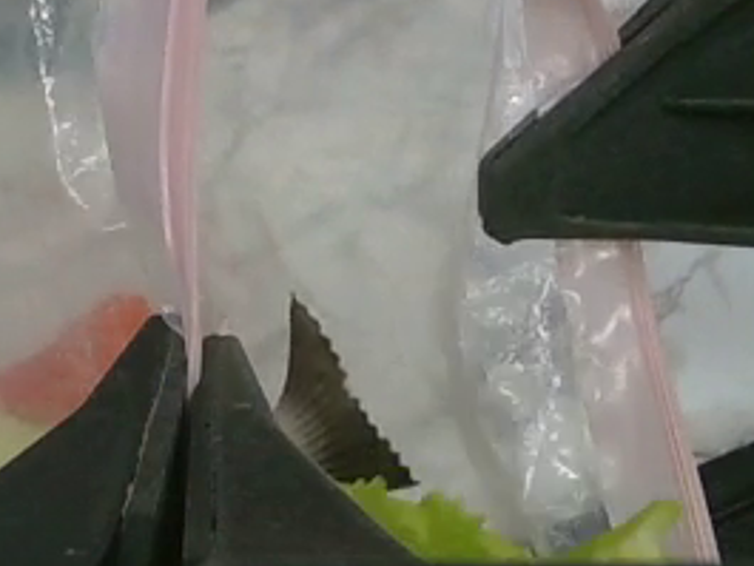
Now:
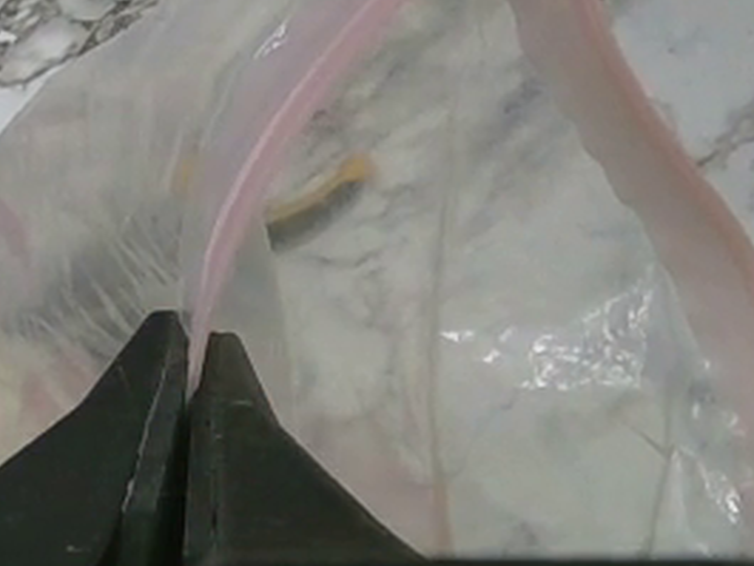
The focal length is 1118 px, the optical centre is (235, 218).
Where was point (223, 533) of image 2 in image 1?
on the gripper
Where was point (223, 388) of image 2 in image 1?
on the gripper
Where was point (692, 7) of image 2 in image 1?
out of view
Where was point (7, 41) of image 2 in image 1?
out of view
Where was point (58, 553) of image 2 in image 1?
on the gripper
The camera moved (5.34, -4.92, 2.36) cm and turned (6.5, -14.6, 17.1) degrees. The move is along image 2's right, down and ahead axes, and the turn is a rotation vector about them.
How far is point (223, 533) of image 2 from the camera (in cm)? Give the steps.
Same point in image 1: it moves with the camera, so can't triangulate
Depth ≈ 7.8 cm
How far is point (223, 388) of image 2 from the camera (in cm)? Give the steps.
Same point in image 1: it moves with the camera, so can't triangulate
Depth ≈ 11.5 cm
